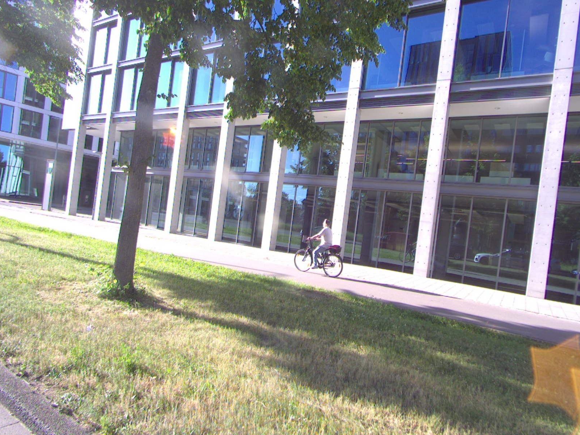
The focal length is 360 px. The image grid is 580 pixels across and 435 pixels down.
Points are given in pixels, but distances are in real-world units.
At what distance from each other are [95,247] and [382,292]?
908 centimetres

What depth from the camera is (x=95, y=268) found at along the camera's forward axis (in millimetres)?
7766

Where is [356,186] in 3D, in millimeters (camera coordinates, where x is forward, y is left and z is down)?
(17012, -3199, -1443)

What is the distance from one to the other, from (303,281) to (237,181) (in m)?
12.8

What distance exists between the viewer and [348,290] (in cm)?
905

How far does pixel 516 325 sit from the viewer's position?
7.19m

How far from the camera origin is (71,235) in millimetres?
14664

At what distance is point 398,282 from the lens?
1130cm

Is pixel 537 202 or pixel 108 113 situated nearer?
pixel 537 202

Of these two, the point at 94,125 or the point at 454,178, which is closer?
the point at 454,178

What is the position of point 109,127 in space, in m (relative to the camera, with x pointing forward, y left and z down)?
(26.23, 12.67, -6.09)

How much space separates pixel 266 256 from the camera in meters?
15.2

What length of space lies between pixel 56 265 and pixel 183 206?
19907mm

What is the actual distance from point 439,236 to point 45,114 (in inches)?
1837

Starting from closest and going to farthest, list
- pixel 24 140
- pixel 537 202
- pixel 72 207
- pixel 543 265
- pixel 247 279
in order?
pixel 247 279 < pixel 543 265 < pixel 537 202 < pixel 72 207 < pixel 24 140

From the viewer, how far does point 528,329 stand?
22.8 ft

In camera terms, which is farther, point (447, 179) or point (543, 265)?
point (447, 179)

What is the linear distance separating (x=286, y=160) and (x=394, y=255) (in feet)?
41.5

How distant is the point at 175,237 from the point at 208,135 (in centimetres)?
881

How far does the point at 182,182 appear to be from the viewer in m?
22.1

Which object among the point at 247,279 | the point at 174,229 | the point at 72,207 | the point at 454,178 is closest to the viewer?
the point at 247,279

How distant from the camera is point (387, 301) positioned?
8277 mm

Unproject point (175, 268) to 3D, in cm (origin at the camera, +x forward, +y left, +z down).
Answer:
(891, 278, 121)
